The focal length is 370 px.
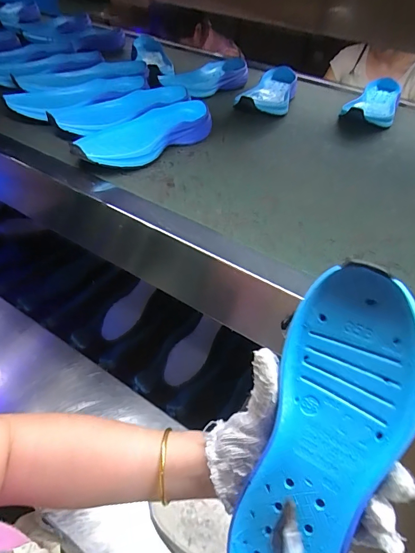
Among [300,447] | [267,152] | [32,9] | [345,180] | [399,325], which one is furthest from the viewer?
[32,9]

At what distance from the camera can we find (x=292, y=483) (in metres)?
0.263

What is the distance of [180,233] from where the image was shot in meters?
0.409

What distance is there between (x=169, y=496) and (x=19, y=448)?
13.4 cm

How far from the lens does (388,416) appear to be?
23.9cm

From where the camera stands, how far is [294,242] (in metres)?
0.423

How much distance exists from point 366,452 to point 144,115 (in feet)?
1.833

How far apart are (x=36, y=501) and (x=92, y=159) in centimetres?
38.6

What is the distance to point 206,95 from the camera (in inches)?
31.99

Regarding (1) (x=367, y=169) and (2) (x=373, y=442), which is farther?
(1) (x=367, y=169)

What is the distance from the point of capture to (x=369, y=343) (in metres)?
0.246

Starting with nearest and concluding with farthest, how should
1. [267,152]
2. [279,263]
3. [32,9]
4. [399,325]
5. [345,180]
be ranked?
[399,325] → [279,263] → [345,180] → [267,152] → [32,9]

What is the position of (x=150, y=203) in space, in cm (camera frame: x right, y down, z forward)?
(-7.0, -9.0, 45.8)

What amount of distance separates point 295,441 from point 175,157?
17.65 inches

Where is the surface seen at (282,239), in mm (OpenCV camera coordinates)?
(87, -43, 428)

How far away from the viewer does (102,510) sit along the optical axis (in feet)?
2.764

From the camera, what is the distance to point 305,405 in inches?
10.47

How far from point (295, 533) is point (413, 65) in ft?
4.725

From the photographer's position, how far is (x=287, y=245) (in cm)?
41.9

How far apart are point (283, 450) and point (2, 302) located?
2.751 feet

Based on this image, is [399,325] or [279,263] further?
[279,263]

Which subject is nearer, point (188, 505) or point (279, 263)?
point (279, 263)

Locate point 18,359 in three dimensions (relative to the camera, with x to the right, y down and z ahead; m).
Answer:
(-0.398, 0.176, 0.779)
